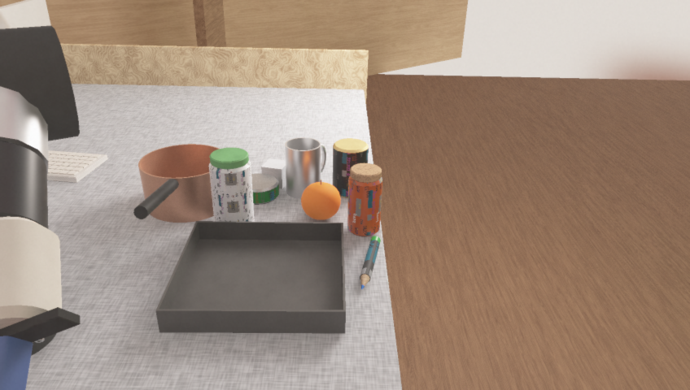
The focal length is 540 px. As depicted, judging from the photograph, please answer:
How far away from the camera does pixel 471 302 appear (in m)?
2.22

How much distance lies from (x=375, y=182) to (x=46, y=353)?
56.1 centimetres

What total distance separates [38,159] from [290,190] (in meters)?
0.78

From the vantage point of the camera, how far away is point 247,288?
85.5 cm

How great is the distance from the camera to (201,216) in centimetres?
104.6

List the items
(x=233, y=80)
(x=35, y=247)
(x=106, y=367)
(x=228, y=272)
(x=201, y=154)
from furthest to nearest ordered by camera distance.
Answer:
1. (x=233, y=80)
2. (x=201, y=154)
3. (x=228, y=272)
4. (x=106, y=367)
5. (x=35, y=247)

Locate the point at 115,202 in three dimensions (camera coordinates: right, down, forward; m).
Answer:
(-0.467, 0.016, 1.105)

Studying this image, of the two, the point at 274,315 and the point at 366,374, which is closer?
the point at 366,374

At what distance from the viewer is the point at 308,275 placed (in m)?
0.89

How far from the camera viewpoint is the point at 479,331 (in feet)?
6.79

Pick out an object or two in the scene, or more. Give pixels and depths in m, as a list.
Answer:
- jar (231, 185): 0.950 m
- tray (257, 279): 0.877 m
- can (346, 159): 1.101 m
- pot (184, 190): 1.008 m

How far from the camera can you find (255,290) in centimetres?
85.2

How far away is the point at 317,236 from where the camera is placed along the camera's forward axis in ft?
3.23

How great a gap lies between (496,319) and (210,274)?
152.9 centimetres

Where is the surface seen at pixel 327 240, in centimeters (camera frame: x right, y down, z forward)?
(-3.2, 8.4, 98.7)

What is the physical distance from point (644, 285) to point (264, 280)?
2.07 metres

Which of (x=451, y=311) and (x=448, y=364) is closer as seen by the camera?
(x=448, y=364)

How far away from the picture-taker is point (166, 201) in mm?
1019
